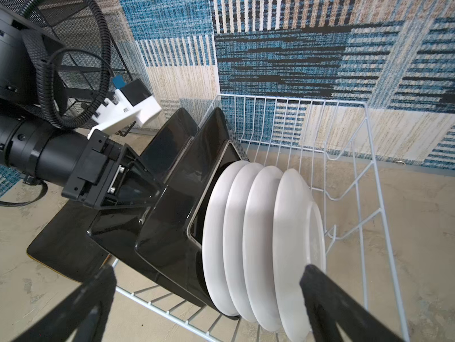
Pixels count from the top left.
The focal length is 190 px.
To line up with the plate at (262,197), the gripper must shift right.
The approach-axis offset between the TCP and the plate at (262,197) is 0.121 m.
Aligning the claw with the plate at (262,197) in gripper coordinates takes 0.059 m to the right and 0.037 m down.
